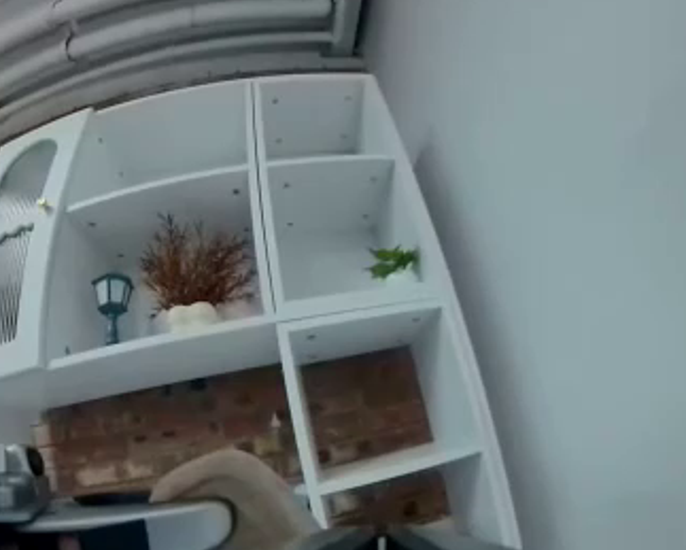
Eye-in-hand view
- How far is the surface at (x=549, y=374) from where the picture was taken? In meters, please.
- 0.505 meters
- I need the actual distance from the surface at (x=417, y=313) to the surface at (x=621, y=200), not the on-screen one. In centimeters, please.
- 35.4 centimeters
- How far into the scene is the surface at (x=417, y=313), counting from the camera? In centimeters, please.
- 52.4 centimeters
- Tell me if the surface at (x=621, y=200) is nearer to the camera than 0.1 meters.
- no
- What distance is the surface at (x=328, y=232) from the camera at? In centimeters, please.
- 84.8 centimeters
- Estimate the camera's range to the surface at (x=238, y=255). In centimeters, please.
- 66.7 centimeters
